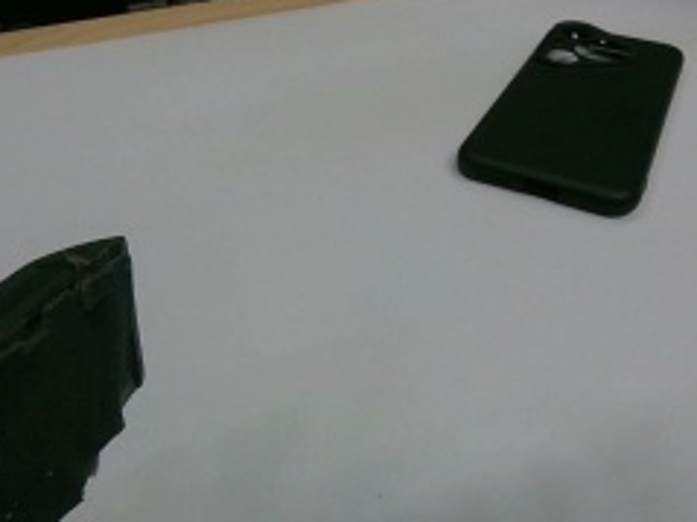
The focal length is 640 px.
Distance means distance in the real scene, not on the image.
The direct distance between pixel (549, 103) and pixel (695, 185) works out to 75 mm.
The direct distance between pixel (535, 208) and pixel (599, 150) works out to 42 mm.
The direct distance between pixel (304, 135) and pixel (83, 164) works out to 99 mm.
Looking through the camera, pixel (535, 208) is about 251 mm away.
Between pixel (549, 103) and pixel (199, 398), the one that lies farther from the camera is pixel (549, 103).
